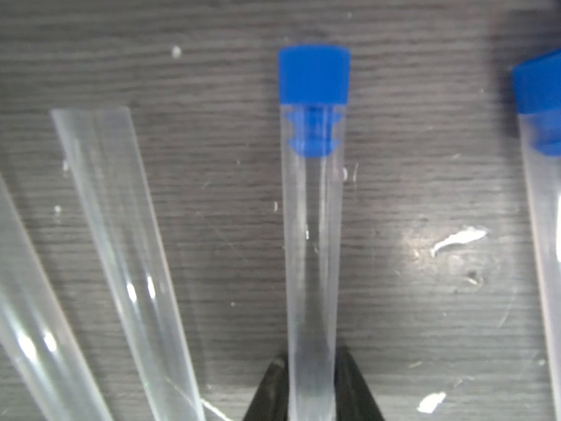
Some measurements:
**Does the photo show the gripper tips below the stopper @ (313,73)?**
Yes.

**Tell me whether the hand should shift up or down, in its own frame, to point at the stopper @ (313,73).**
Up.

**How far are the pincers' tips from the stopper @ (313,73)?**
~88 millimetres.

